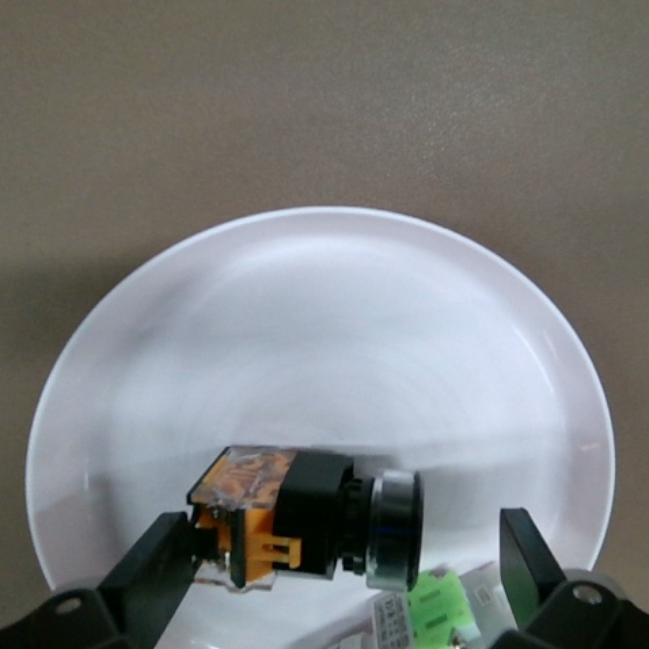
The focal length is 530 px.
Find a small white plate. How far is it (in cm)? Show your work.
Pixel: (359, 331)
Edge pixels: (40, 404), (598, 381)
Span in pixels = √((598 − 40)² + (404 − 381)²) = 558 px
True span ≈ 16.8 cm
Distance from the camera = focal length × true span ÷ span in pixels = 530 × 16.8 ÷ 558 = 16.0 cm
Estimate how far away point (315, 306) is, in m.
0.167
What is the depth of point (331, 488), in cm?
15.1
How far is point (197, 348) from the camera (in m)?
0.166
